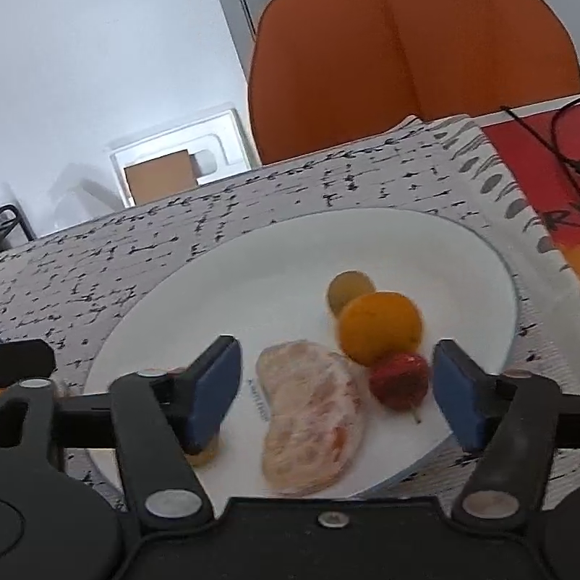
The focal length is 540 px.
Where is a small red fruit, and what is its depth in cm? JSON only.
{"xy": [400, 380], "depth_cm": 20.7}
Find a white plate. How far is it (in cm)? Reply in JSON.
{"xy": [259, 288], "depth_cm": 31.0}
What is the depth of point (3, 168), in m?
1.757
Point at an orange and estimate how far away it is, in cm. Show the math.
Location: (376, 324)
Opposite edges: (339, 339), (420, 313)
Apparent size = √((420 − 339)² + (339 − 313)²) = 85 px
Actual size ≈ 3.7 cm
Distance from the camera = focal length × actual size / apparent size = 540 × 3.7 / 85 = 23.5 cm
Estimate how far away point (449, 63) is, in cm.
76.6
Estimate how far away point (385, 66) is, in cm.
76.7
